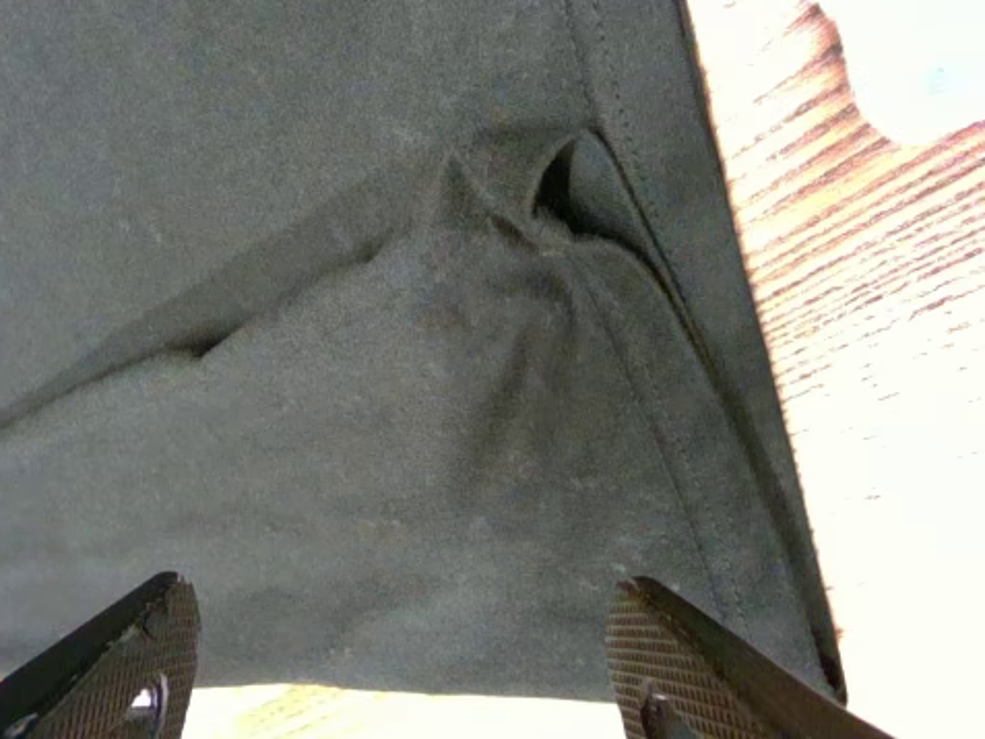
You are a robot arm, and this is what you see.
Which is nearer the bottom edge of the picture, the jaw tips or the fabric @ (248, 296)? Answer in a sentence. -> The jaw tips are closer to the bottom edge than the fabric @ (248, 296).
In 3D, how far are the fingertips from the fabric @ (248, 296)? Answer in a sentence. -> The gap from the gripper tips to the fabric @ (248, 296) is around 11.3 cm.
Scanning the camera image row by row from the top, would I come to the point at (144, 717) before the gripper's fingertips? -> No.
